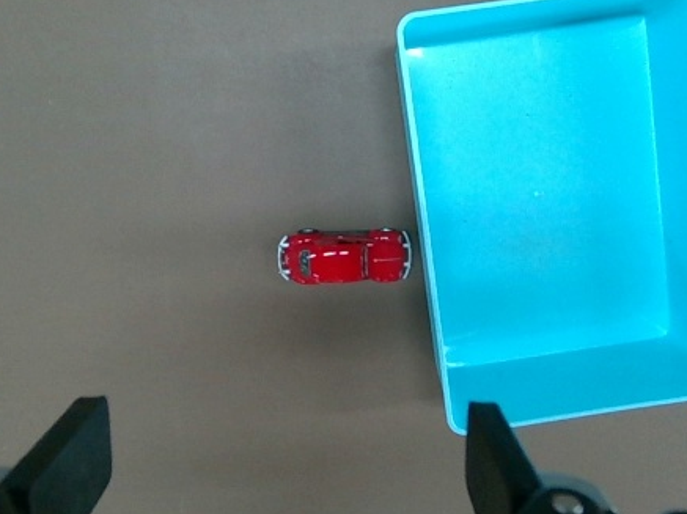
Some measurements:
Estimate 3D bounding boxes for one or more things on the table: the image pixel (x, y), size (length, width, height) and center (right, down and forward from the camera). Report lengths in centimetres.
red toy car: [382, 255], [10.8, 4.3, 4.3], [0.0, -0.2, 53.2] cm

